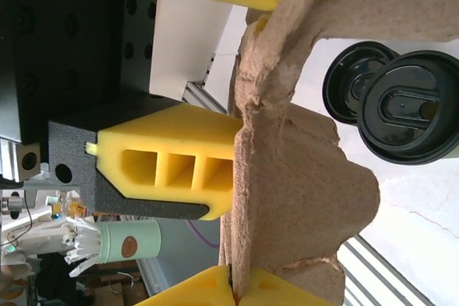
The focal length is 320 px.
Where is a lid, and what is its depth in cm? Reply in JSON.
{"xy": [420, 102], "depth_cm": 22.9}
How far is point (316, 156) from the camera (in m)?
0.092
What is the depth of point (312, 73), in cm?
46.3
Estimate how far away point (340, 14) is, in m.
0.061
